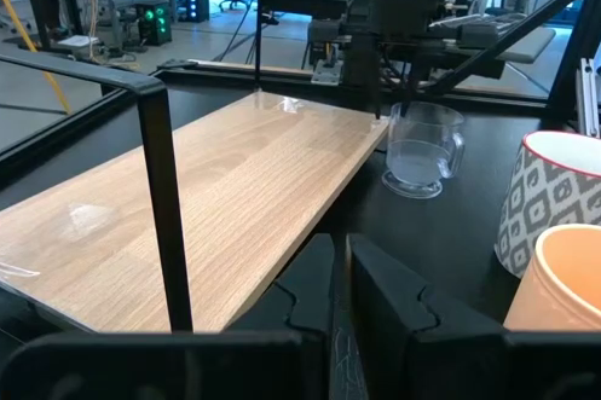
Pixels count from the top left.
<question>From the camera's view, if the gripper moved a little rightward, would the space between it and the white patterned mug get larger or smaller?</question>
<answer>smaller</answer>
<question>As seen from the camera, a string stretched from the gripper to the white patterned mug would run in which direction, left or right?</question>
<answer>right</answer>
